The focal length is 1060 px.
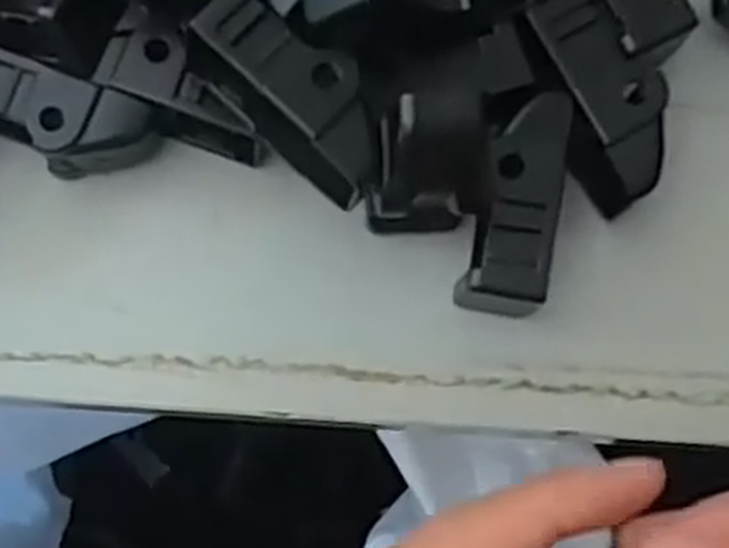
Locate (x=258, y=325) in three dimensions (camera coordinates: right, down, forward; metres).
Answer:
(-0.026, 0.012, 0.255)

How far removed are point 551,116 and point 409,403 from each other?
71 mm

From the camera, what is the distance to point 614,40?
10.03 inches

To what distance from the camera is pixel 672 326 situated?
26.5cm

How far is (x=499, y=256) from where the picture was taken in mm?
242

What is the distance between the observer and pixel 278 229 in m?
0.26

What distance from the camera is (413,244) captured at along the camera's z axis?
0.26 meters

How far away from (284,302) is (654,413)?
3.55 inches

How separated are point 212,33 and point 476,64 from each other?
0.06 m

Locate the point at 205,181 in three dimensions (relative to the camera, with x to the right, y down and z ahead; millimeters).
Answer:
(-39, -22, 260)

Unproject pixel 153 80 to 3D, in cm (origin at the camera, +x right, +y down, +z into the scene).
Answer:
(-4.8, -4.3, 24.2)

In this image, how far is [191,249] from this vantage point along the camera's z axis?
0.842 feet

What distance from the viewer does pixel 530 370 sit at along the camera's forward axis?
258mm

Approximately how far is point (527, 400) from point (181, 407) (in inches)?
3.20

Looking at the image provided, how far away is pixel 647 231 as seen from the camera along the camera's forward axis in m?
0.27

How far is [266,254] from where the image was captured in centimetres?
25.8
